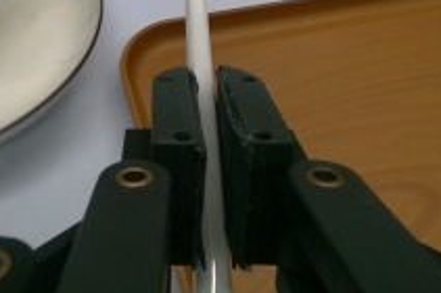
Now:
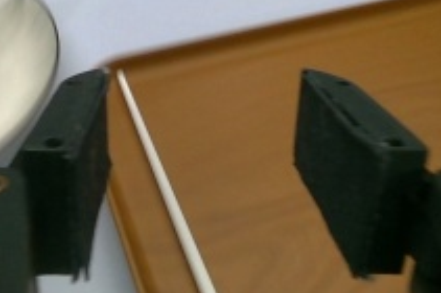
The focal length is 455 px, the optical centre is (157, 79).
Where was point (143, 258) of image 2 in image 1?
hidden
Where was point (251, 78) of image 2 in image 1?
[306, 52]
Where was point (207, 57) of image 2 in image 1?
[259, 27]
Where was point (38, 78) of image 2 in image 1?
[80, 38]
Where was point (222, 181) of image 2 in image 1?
hidden
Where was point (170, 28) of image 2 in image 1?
out of view
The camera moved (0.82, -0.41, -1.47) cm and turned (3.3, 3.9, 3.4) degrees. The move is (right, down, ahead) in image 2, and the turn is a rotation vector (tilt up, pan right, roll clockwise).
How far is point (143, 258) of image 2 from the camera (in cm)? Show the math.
In image 1: hidden, so can't triangulate
Depth by eye ≈ 19.5 cm
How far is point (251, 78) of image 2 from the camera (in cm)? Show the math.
In image 1: (306, 52)
Lens distortion: small
Corrected for the turn = (306, 52) rotated by (-3.3, -3.9, -3.4) degrees = (271, 71)
Shift in x = 271 - 251 = 20 px
Pixels from centre = 271 - 157 = 114 px
Depth = (focal length * move right - pixels from centre * move ahead) / shift = (455 * 0.82 - 114 * (-1.47)) / 20 = (373.1 - (-167.58)) / 20 = 540.68 / 20 = 27.0 cm
